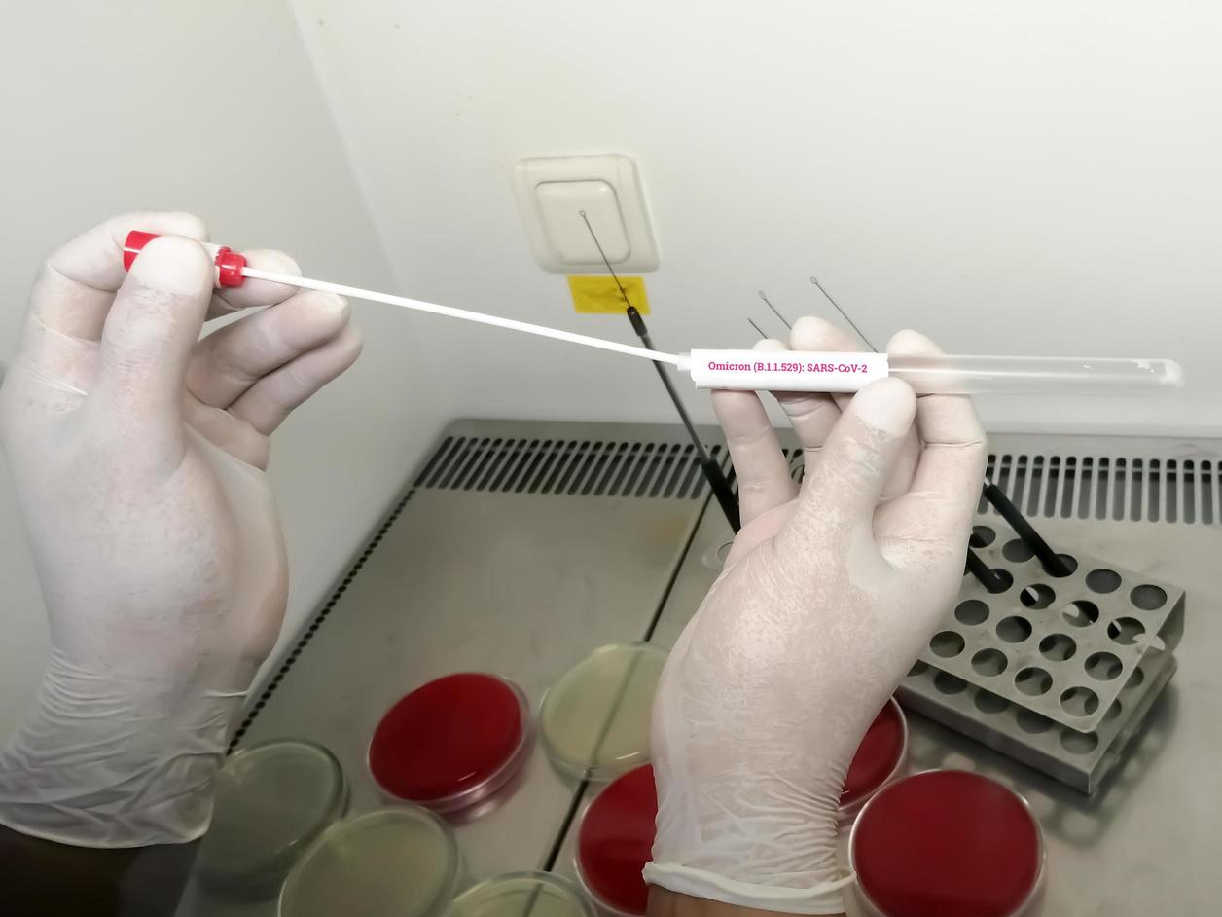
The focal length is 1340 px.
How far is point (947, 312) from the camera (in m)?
0.739
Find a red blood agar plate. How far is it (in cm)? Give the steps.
Pixel: (947, 860)
Opposite edges: (850, 857), (1044, 863)
Span in the image = √((1044 - 850)² + (863 - 857)²) = 194 px
Actual span ≈ 8.1 cm
Depth = focal length · actual span / span in the image = 1340 · 8.1 / 194 = 55.9 cm
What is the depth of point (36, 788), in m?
0.565
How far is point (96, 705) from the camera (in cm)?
55.7
